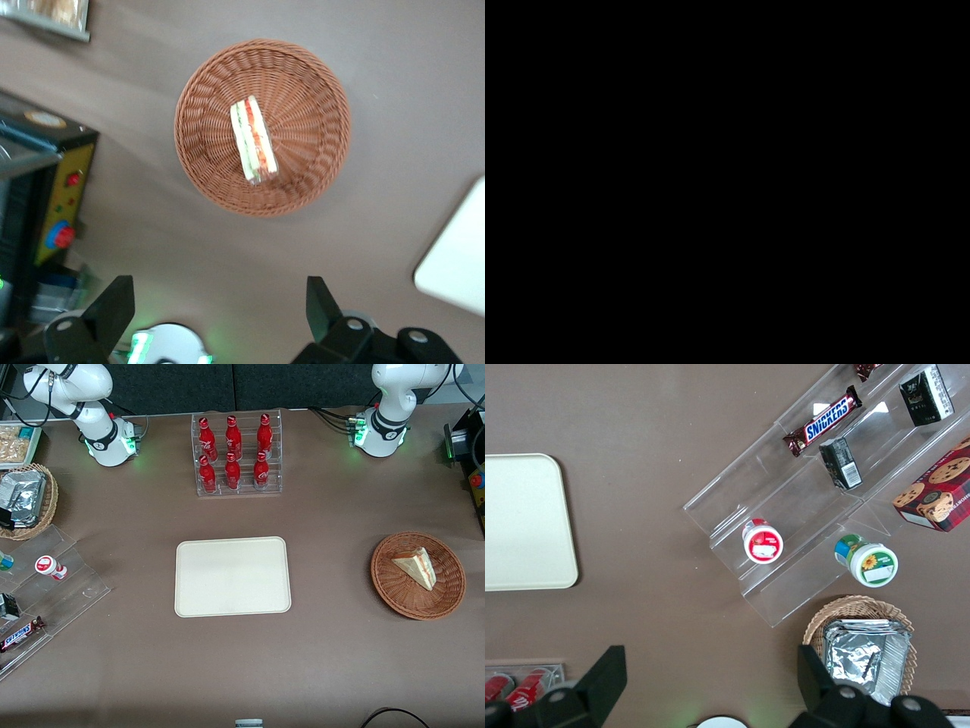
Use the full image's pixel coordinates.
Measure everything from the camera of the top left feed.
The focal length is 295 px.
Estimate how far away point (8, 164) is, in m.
0.372
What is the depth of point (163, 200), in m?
0.598
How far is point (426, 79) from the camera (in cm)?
49.9
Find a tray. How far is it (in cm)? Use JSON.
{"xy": [458, 268], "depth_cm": 59.8}
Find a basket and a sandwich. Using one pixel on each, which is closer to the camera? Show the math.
Basket: pixel (303, 164), depth ~ 54.3 cm
Sandwich: pixel (253, 140), depth ~ 45.8 cm
Depths: 45.8 < 54.3
Answer: sandwich
